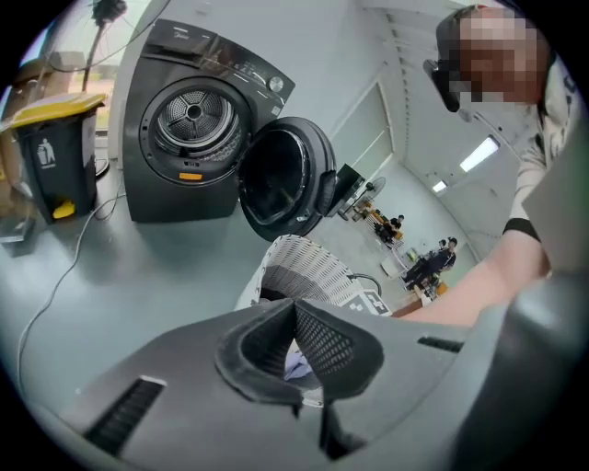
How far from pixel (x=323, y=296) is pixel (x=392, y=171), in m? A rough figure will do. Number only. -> 5.9
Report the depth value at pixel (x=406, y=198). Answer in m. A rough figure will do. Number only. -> 4.3
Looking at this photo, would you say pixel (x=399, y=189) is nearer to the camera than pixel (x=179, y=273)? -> No
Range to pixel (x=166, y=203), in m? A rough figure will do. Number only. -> 0.5
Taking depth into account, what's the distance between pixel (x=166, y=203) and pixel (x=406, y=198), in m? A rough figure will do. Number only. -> 6.2
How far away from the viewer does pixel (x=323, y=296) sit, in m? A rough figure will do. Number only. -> 0.5
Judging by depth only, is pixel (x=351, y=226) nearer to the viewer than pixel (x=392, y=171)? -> Yes
